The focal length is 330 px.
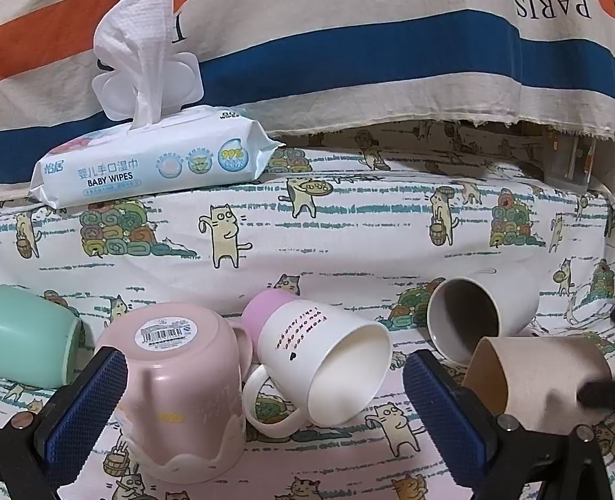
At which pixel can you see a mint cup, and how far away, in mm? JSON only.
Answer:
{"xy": [24, 342], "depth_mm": 194}

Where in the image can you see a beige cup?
(538, 377)

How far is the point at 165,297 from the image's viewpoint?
0.26 meters

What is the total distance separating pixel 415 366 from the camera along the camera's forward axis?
105 millimetres

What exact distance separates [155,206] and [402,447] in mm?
264

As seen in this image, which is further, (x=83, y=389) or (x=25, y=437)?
(x=83, y=389)

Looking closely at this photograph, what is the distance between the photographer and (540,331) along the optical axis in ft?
1.10

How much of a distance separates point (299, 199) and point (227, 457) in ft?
0.65

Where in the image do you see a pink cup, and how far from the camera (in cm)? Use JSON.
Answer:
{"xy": [179, 395], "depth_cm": 13.7}

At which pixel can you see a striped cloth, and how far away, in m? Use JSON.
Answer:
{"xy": [318, 5], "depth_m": 0.260}

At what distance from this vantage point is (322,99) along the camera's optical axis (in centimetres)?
31.7

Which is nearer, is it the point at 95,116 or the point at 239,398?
the point at 239,398

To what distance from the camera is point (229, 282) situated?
26.6cm

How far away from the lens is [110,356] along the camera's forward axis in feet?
0.30

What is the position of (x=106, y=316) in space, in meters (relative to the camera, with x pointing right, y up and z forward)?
(-0.190, -0.064, 0.268)

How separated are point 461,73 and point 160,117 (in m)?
0.28

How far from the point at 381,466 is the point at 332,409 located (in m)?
0.06

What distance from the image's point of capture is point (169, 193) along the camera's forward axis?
251mm

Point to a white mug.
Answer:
[324,369]

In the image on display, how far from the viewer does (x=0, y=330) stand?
0.18 metres

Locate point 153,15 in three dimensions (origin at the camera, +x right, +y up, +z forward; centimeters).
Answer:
(-11.7, 19.4, 19.6)

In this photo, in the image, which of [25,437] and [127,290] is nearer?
[25,437]

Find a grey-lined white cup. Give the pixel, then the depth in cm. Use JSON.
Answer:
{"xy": [479, 320], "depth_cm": 30.9}
